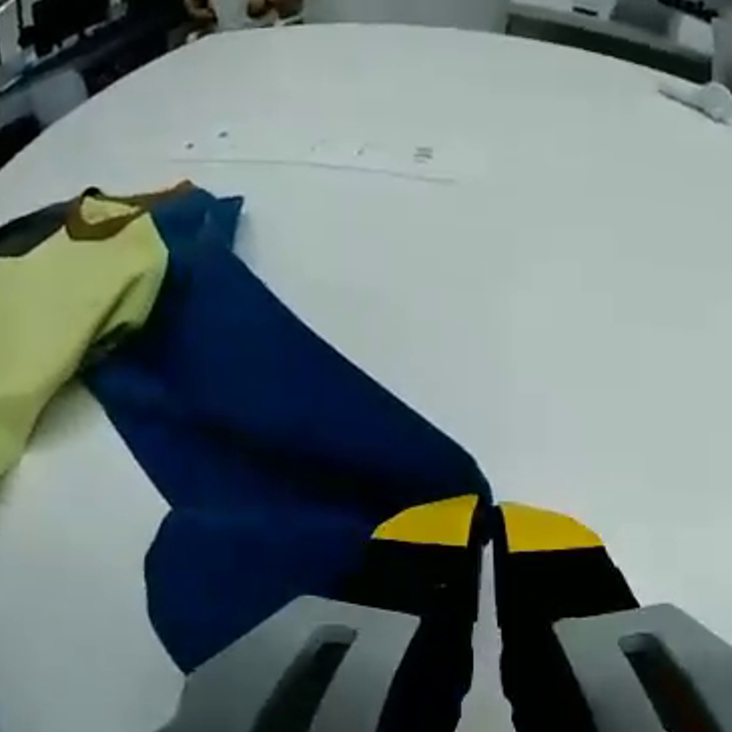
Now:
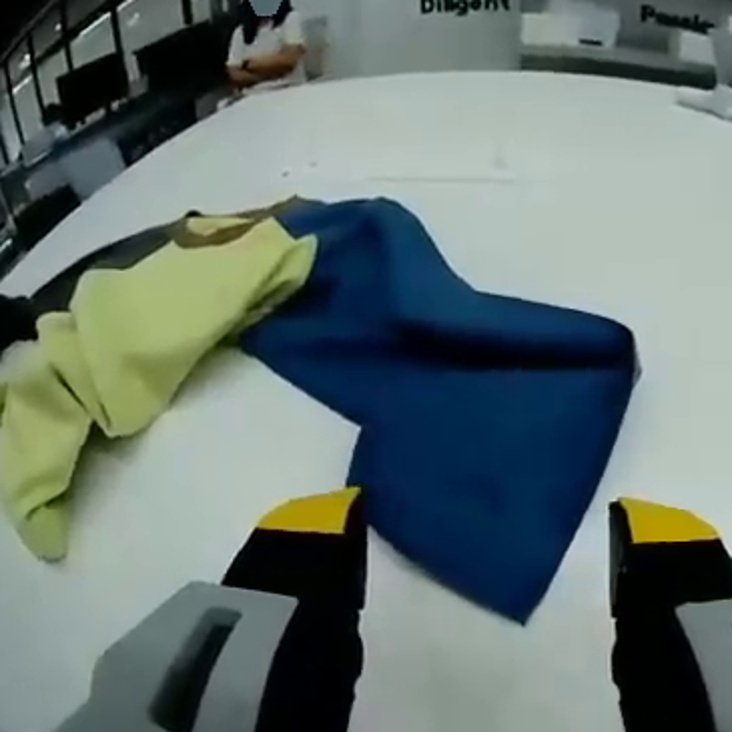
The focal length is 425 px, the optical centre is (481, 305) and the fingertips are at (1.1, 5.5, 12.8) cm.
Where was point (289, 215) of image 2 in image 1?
[165, 211]
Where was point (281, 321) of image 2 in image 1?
[124, 360]
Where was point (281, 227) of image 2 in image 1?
[154, 227]
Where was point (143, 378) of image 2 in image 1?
out of view
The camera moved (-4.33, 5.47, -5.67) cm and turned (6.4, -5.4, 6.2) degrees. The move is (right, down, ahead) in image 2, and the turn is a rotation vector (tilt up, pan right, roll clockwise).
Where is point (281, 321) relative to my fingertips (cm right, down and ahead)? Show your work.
Same point in image 1: (124, 360)
Lens distortion: too large to triangulate
Depth ≈ 21.6 cm
Right of the camera ≈ -11.0 cm
Down from the camera ≈ 0.9 cm
From the fingertips = (right, down, depth) − fingertips = (-11.0, 0.9, 21.6) − (1.1, 5.5, 12.8) = (-12.1, -4.6, 8.8) cm
If I closed now, would that point be between the fingertips? no
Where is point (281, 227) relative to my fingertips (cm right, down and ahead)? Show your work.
Same point in image 1: (154, 227)
Lens distortion: large, but it mostly cancels out here
Corrected for the turn = (154, 227) rotated by (-6.4, 5.4, -6.2) degrees = (213, 310)
Parallax in y = 310 − 227 = 83 px
Pixels from centre = 310 − 305 = 5 px
Depth = (focal length × move down − pixels from centre × move ahead) / parallax = (425 × 5.47 − 5 × (-5.67)) / 83 = (2324.75 − (-28.35)) / 83 = 2353.1 / 83 = 28.4 cm
Right of the camera ≈ -14.7 cm
Down from the camera ≈ -5.7 cm
From the fingertips = (right, down, depth) − fingertips = (-14.7, -5.7, 28.4) − (1.1, 5.5, 12.8) = (-15.8, -11.2, 15.6) cm
If I closed now, would that point be between the fingertips? no
